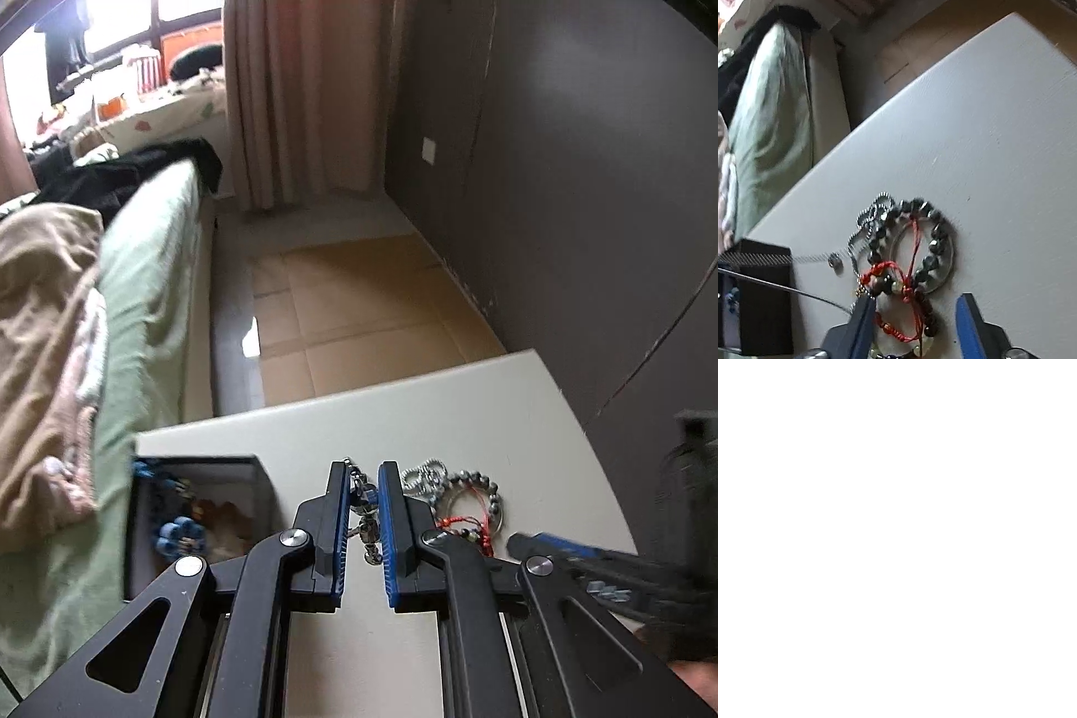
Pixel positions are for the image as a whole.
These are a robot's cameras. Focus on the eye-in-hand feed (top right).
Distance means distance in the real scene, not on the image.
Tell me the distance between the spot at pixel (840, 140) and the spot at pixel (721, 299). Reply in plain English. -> A string stretched from the spot at pixel (840, 140) to the spot at pixel (721, 299) would measure 59.4 cm.
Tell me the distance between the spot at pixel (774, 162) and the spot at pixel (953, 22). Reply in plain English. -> A string stretched from the spot at pixel (774, 162) to the spot at pixel (953, 22) would measure 80.8 cm.
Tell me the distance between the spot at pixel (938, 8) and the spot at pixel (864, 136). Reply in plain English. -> A string stretched from the spot at pixel (938, 8) to the spot at pixel (864, 136) would measure 105.1 cm.
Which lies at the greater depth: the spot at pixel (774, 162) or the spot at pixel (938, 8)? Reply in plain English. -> Looking at the spot at pixel (774, 162) and the spot at pixel (938, 8), the one further back is the spot at pixel (938, 8).
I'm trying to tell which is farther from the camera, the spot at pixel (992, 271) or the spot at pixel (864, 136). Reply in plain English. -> Of the spot at pixel (992, 271) and the spot at pixel (864, 136), the one sitting further away is the spot at pixel (864, 136).
